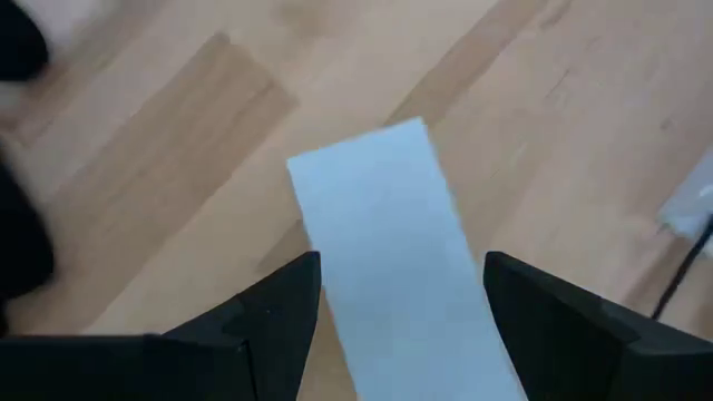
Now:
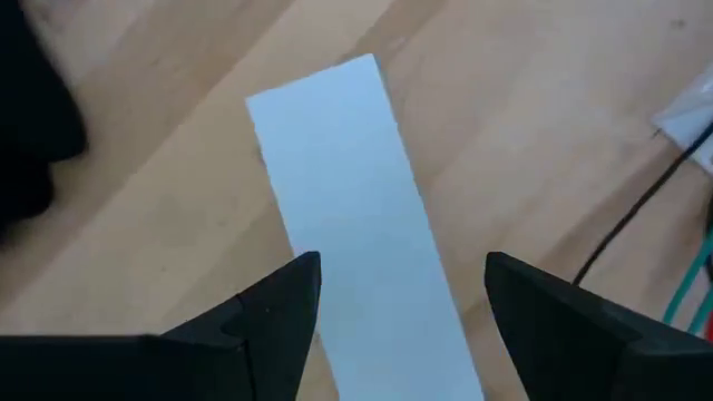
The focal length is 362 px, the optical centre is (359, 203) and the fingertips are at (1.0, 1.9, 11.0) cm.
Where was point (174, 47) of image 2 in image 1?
[165, 154]
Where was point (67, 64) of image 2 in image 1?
[35, 183]
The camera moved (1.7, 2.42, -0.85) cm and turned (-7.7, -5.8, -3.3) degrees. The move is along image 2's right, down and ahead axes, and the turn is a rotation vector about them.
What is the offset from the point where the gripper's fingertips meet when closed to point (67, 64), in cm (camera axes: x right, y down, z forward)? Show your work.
In image 1: (35, 183)
Lens distortion: small
Without the rotation = (35, 183) rotated by (7.7, 5.8, 3.3) degrees = (93, 120)
Disparity in y = 120 − 64 = 56 px
Pixels from centre = 120 − 203 = -83 px
Depth = (focal length × move down − pixels from centre × move ahead) / disparity = (362 × 2.42 − (-83) × (-0.85)) / 56 = (876.04 − 70.55) / 56 = 805.49 / 56 = 14.4 cm
Right of the camera ≈ -11.8 cm
Down from the camera ≈ -5.6 cm
From the fingertips = (right, down, depth) − fingertips = (-11.8, -5.6, 14.4) − (1.0, 1.9, 11.0) = (-12.8, -7.5, 3.4) cm
Between the fingers? no
